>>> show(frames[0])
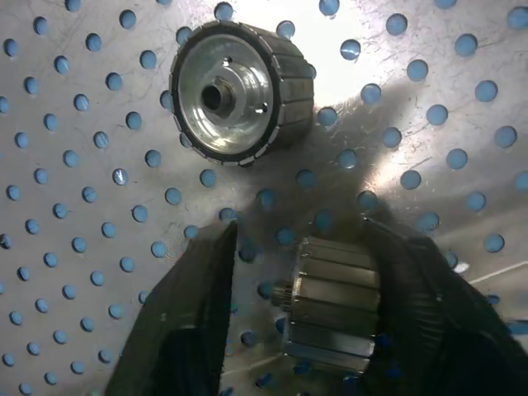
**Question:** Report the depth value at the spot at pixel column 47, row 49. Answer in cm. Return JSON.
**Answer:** {"value_cm": 11.7}

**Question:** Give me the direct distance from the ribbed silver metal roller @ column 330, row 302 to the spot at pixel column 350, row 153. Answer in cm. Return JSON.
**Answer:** {"value_cm": 4.7}

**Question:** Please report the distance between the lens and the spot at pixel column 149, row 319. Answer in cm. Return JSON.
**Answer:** {"value_cm": 6.6}

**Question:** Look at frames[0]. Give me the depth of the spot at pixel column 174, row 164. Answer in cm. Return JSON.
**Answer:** {"value_cm": 11.6}

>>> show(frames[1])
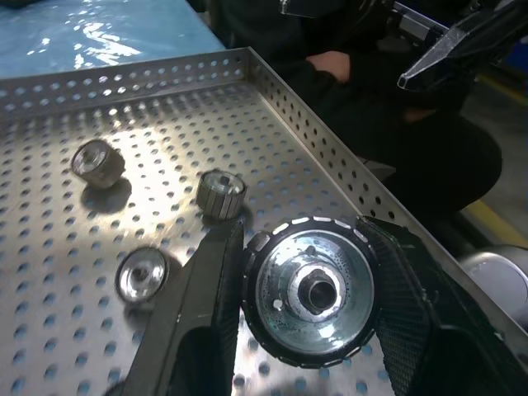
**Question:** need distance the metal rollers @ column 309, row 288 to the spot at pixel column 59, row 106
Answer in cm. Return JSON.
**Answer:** {"value_cm": 36.4}

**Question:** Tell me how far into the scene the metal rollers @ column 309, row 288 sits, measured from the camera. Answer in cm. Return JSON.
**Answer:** {"value_cm": 8.4}

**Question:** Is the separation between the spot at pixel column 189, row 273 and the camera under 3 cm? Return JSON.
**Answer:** {"value": false}

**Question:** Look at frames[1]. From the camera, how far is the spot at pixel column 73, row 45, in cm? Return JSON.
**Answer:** {"value_cm": 44.6}

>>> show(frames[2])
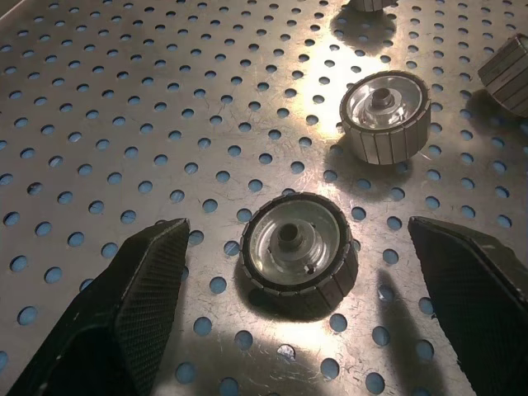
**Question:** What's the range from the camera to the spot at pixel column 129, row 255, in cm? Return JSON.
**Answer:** {"value_cm": 7.6}

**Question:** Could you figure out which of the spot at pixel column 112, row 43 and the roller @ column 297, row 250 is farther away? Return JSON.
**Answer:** {"value": "spot at pixel column 112, row 43"}

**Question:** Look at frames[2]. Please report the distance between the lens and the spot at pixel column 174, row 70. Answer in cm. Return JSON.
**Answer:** {"value_cm": 17.8}

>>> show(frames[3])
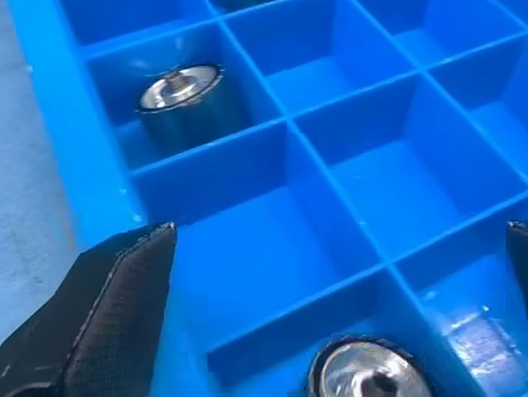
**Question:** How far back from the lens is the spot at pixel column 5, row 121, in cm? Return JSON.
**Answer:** {"value_cm": 21.7}

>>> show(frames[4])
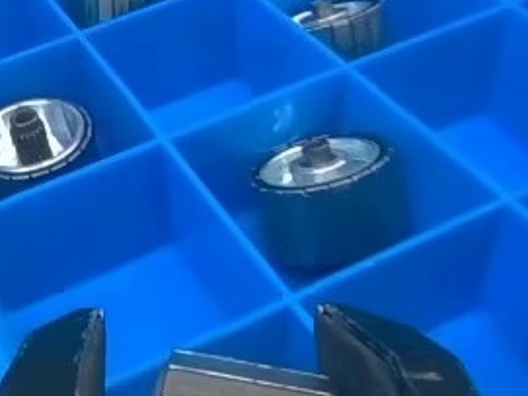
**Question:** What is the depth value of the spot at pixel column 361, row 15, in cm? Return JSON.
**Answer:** {"value_cm": 24.3}

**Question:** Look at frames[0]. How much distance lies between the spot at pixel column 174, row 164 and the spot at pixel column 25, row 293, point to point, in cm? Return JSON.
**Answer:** {"value_cm": 9.4}

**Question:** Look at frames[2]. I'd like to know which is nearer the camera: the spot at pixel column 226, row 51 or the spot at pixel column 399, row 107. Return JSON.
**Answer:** {"value": "spot at pixel column 399, row 107"}

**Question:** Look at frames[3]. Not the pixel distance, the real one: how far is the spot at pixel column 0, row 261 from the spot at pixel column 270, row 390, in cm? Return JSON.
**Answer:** {"value_cm": 10.9}

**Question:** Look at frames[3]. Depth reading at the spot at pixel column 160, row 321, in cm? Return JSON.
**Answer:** {"value_cm": 9.0}

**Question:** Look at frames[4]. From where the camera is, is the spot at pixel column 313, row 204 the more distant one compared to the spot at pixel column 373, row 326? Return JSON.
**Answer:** {"value": true}

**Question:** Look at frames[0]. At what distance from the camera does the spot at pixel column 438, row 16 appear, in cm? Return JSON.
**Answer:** {"value_cm": 9.3}

